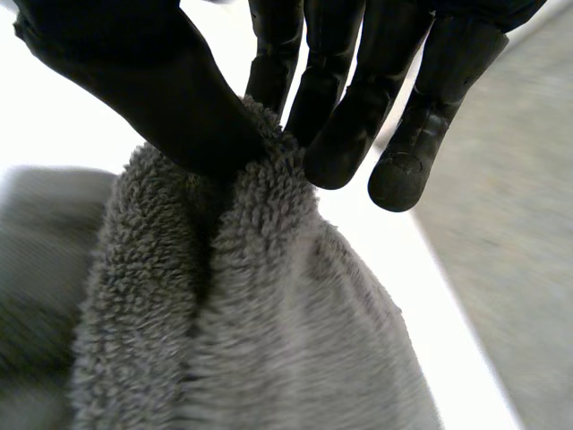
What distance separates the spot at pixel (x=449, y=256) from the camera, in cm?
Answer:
It's roughly 67.8cm from the lens.
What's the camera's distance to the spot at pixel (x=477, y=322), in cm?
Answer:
Roughly 60.6cm from the viewpoint.
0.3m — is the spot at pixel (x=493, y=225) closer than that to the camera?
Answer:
no
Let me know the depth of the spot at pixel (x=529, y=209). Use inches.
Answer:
Roughly 24.0in.
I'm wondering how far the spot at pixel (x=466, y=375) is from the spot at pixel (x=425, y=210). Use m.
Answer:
Best guess: 0.371m.
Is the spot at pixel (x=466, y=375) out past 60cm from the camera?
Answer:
no
